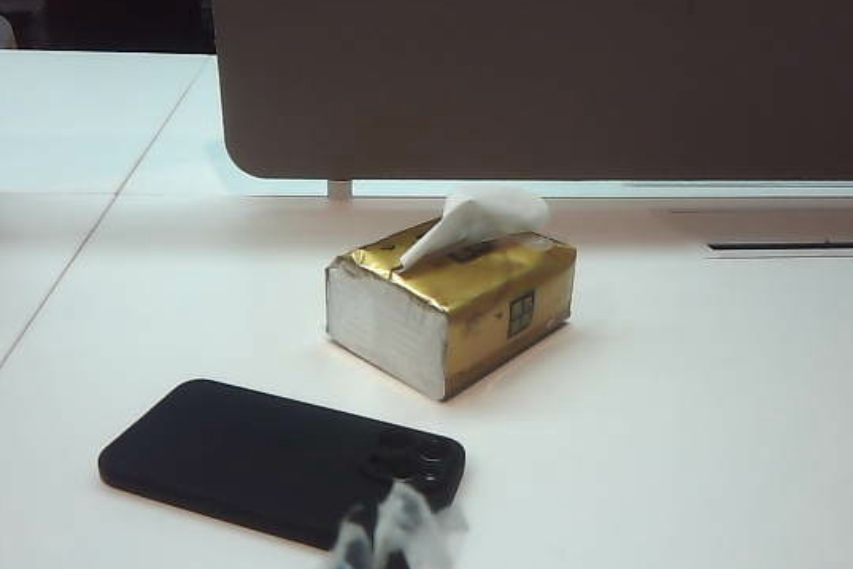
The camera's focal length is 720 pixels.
Query: The phone is how far from the camera?
Options: 236 millimeters | 342 millimeters
Result: 342 millimeters
Query: Would you mind estimating how wide the tissue pack is?
Options: 188 millimeters | 93 millimeters
Result: 93 millimeters
Query: Need to know how long the tissue pack is before moving on.
Options: 345 millimeters | 158 millimeters | 72 millimeters | 33 millimeters
Result: 158 millimeters
